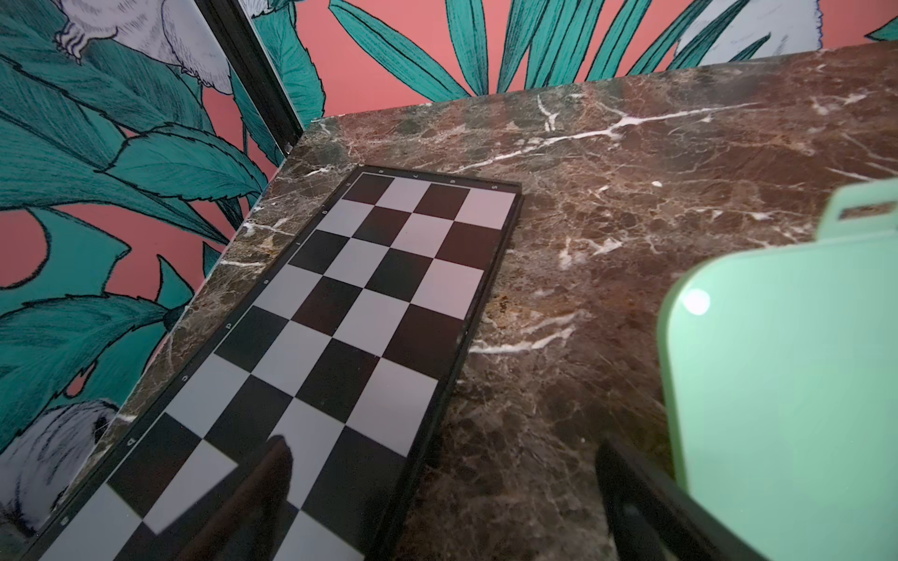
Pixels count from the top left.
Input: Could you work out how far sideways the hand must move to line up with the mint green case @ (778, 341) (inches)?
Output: 4.0 right
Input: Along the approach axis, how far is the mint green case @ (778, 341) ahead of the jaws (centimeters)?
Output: 1.2
